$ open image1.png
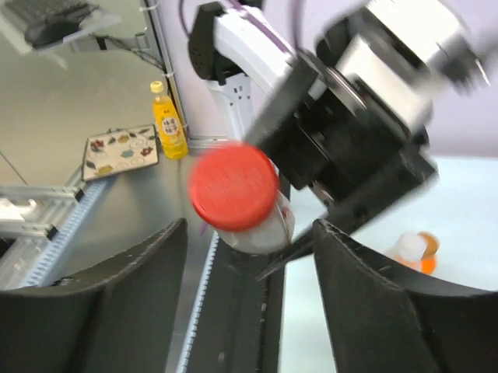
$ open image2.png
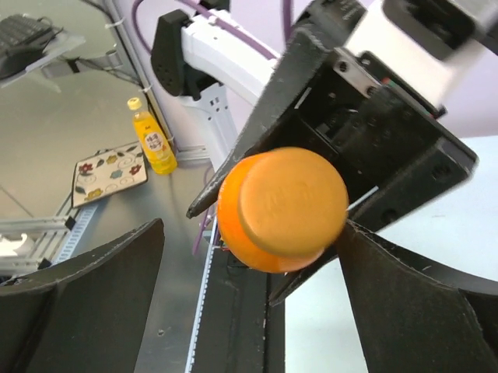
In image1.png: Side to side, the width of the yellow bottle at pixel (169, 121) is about 0.06 metres.
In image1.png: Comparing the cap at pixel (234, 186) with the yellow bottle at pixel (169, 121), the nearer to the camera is the cap.
